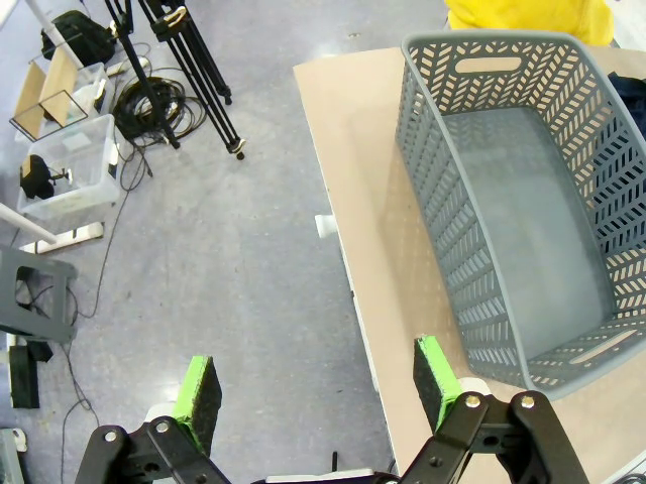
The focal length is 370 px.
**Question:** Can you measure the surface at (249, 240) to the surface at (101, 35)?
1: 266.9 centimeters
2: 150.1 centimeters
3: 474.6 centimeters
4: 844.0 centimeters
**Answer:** 2: 150.1 centimeters

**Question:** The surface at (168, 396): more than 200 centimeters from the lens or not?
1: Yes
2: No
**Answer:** 2: No

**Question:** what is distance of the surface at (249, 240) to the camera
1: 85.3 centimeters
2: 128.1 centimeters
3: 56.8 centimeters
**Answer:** 2: 128.1 centimeters

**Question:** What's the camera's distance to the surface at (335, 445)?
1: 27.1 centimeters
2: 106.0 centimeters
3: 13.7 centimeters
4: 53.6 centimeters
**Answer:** 2: 106.0 centimeters

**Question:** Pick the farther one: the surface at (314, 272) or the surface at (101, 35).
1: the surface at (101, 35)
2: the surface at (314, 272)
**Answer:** 1: the surface at (101, 35)

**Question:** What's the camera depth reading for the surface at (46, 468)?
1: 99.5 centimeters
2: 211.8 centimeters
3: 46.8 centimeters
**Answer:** 1: 99.5 centimeters

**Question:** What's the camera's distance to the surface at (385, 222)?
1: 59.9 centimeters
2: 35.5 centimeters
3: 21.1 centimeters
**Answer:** 2: 35.5 centimeters

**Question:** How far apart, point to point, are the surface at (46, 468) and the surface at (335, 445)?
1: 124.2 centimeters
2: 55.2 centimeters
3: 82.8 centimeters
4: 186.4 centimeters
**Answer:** 1: 124.2 centimeters

